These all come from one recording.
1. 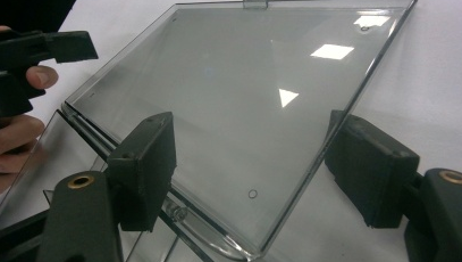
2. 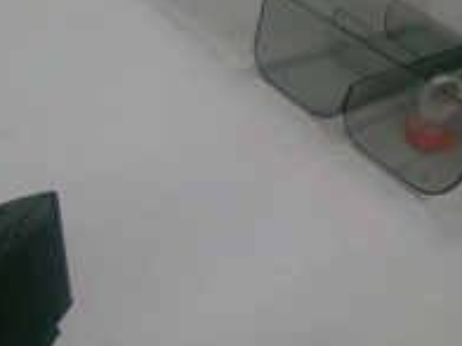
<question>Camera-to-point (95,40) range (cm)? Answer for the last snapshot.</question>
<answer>26.0</answer>
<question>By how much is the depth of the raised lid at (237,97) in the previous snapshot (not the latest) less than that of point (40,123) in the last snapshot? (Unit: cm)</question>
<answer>5.5</answer>
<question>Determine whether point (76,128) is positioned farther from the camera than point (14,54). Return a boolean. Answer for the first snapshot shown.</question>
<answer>False</answer>
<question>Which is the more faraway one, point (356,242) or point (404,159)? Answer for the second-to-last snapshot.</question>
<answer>point (356,242)</answer>
